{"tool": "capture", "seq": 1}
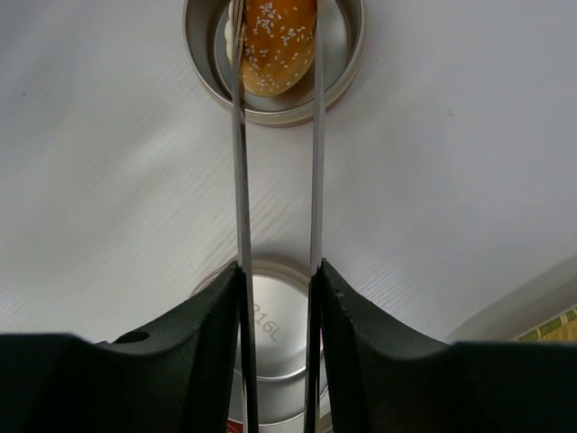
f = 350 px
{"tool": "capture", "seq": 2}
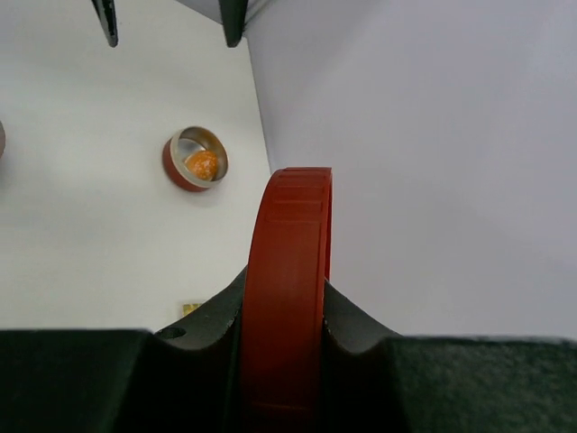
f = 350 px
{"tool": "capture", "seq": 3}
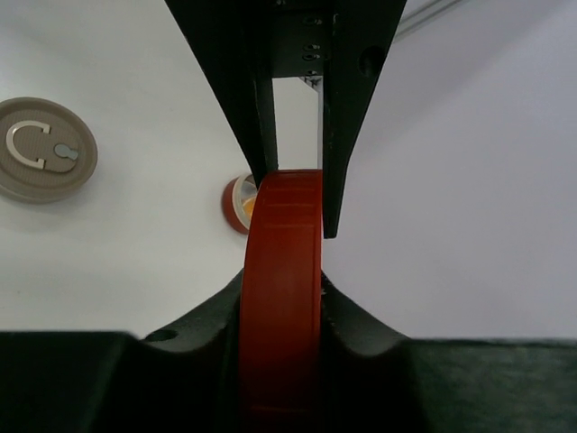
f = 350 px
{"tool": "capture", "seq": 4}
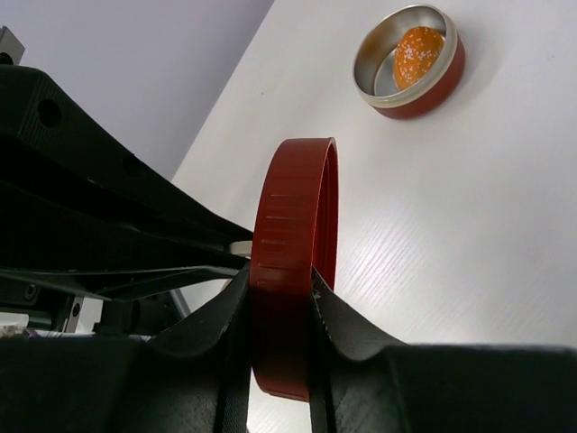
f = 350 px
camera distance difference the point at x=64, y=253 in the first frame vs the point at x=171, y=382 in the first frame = 9.6 inches.
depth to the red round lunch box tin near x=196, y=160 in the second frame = 24.7 inches.
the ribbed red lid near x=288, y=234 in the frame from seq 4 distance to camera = 4.4 inches.
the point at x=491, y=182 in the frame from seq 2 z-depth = 21.2 inches.
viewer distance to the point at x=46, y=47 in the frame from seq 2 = 21.1 inches.
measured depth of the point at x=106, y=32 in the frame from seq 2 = 7.0 inches.
